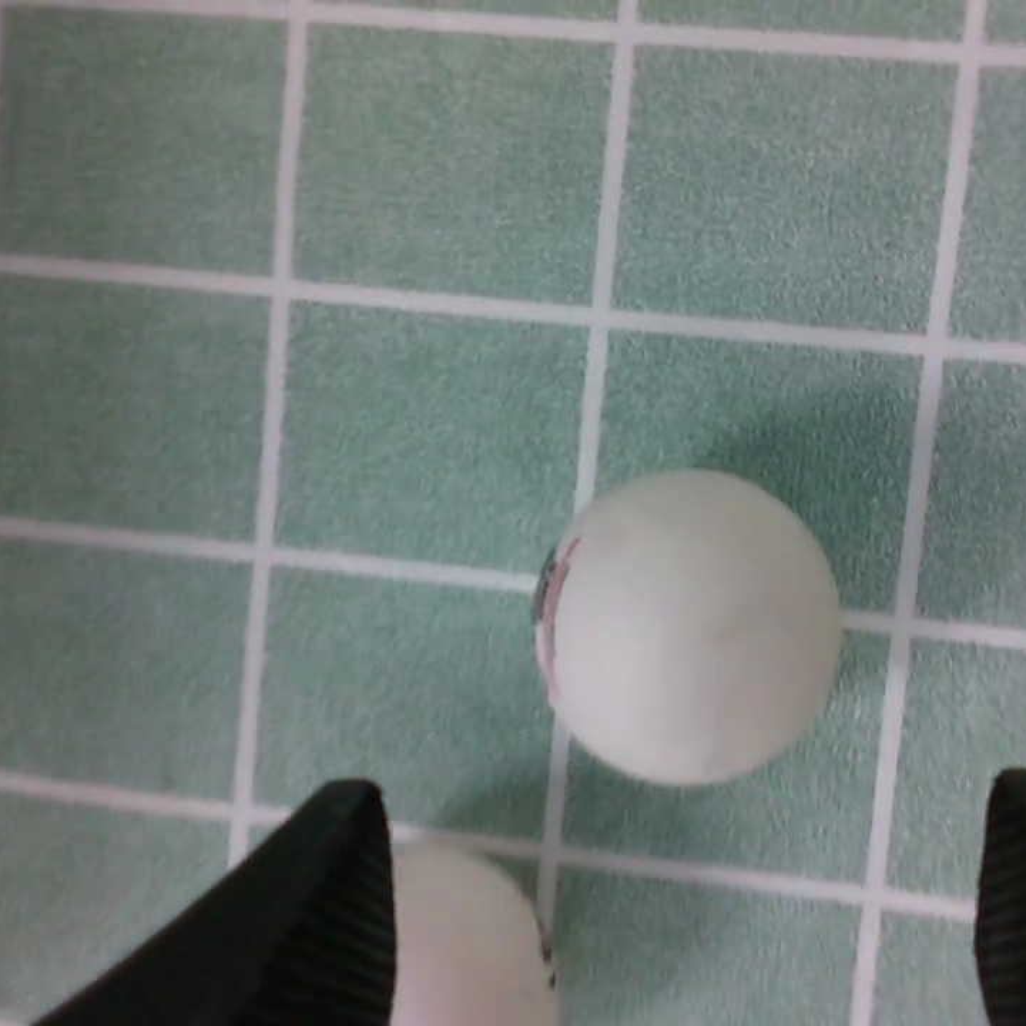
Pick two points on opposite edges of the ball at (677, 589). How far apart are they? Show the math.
True size: about 3.8 cm
Edges: (648, 478), (728, 778)
Size in the image = sqrt((728 - 648)^2 + (778 - 478)^2) = 310 px
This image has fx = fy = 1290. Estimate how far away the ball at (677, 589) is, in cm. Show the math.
Distance from the camera = focal length * true size / size in the image = 1290 * 3.8 / 310 = 15.8 cm
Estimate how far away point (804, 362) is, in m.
0.182
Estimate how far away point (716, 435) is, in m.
0.184
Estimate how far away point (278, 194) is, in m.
0.188
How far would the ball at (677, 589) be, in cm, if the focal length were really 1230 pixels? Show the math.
Distance from the camera = focal length * true size / size in the image = 1230 * 3.8 / 310 = 15.1 cm
